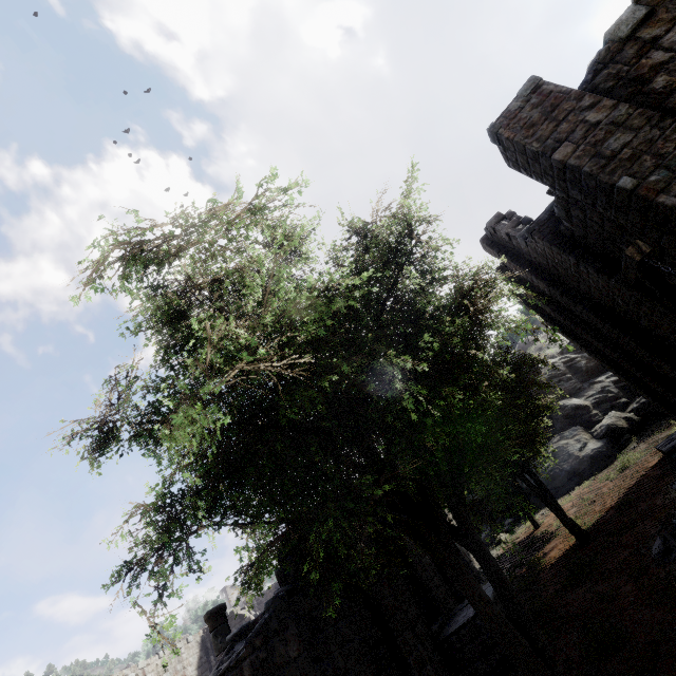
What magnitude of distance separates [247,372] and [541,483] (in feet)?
59.5

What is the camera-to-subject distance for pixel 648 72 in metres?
6.35

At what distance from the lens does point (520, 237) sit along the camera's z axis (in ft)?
45.8

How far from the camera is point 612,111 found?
630 cm

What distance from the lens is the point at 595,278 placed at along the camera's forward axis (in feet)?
34.9

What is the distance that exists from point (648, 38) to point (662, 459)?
20.0 metres

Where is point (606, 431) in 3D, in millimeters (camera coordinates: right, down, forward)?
(20753, 7217, 26094)

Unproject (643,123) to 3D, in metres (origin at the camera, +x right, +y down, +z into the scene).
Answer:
(5.41, -3.81, 5.98)

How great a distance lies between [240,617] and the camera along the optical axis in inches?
994

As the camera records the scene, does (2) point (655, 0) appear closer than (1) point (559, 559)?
Yes

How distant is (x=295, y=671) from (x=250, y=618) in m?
24.9

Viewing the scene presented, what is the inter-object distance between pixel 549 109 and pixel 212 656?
36.2m

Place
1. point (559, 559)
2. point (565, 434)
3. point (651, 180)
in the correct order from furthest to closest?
point (565, 434) > point (559, 559) > point (651, 180)

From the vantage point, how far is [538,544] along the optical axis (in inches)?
757

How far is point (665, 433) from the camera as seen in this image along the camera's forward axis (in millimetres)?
21766

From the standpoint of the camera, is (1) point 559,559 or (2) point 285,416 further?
(1) point 559,559

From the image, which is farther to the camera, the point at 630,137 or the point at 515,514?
the point at 515,514

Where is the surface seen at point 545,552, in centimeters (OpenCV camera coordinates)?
(1052, 1089, 1712)

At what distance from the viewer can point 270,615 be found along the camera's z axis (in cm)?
615

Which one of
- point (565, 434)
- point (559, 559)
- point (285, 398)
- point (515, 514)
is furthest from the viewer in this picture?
point (515, 514)

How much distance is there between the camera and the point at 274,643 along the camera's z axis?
5781 millimetres

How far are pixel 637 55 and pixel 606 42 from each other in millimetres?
814

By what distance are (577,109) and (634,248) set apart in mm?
4421
